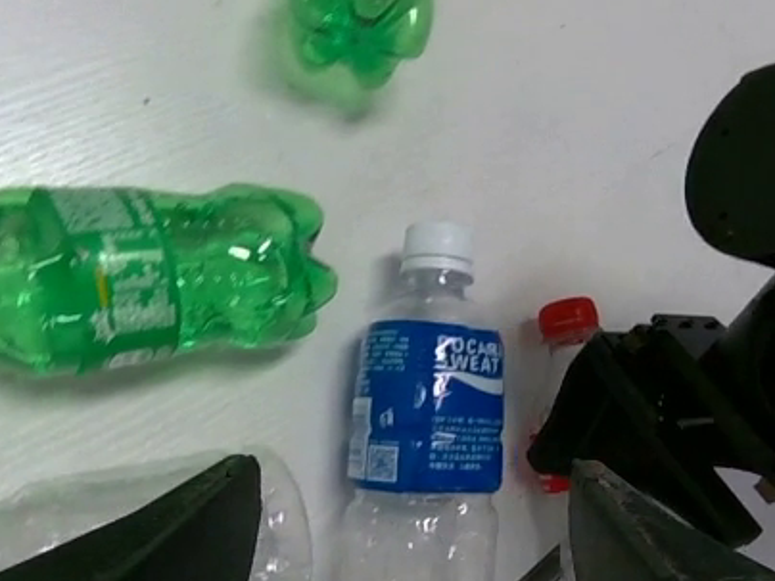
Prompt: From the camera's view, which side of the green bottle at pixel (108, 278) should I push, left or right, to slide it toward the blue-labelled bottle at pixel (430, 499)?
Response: Left

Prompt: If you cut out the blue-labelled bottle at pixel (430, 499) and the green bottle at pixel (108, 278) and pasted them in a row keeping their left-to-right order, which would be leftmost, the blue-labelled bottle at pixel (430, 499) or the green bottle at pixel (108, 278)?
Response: The green bottle

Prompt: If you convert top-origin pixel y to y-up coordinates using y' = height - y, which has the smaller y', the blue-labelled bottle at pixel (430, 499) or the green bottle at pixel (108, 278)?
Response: The blue-labelled bottle

